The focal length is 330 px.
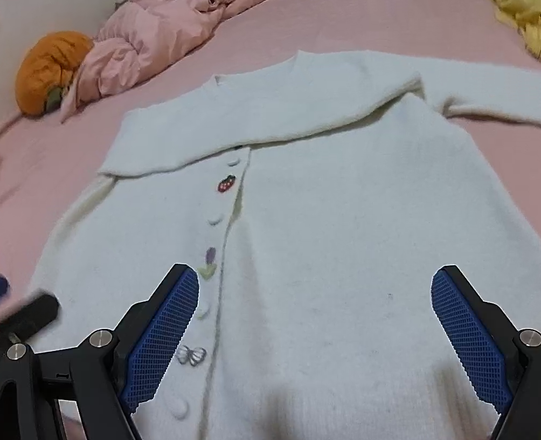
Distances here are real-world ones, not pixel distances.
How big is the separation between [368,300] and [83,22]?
1754 mm

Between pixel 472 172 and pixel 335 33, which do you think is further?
pixel 335 33

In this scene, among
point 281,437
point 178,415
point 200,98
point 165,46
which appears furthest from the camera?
point 165,46

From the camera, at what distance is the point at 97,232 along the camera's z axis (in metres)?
0.36

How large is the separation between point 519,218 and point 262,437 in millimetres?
221

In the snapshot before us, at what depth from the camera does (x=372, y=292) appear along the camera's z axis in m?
0.21

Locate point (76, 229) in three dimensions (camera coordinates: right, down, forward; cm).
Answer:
(-24.6, 1.9, 36.9)

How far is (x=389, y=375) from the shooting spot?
16.8cm

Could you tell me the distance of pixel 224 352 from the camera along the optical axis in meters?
0.21

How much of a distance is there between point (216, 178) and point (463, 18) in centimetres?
64.1

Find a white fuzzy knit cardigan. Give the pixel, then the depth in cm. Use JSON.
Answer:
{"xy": [314, 207], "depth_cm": 28.5}

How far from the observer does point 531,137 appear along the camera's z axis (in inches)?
10.26

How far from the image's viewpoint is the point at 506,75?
1.078 feet

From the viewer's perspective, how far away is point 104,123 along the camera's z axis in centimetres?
62.6

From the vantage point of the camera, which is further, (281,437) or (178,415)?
(178,415)

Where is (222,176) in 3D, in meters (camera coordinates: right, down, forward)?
(-0.052, -0.046, 0.354)

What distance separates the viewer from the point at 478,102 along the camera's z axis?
0.30 metres

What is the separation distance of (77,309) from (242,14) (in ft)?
3.57
